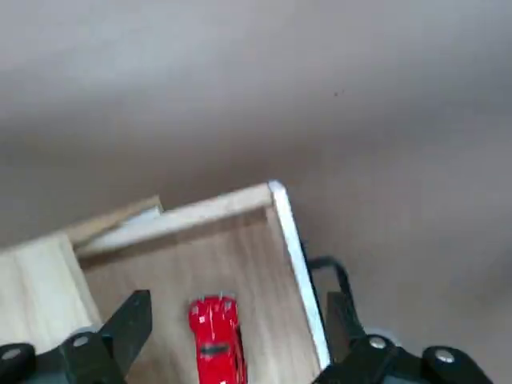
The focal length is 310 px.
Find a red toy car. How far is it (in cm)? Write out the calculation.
Location: (212, 314)
Edges: (196, 344), (241, 337)
Size in pixels = sqrt((241 - 196)**2 + (344 - 337)**2) = 46 px
Physical size ~ 4.2 cm
Distance from the camera = focal length * physical size / size in pixels = 310 * 4.2 / 46 = 28.3 cm
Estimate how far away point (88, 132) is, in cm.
41.1
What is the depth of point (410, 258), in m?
0.419
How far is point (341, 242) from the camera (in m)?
0.419
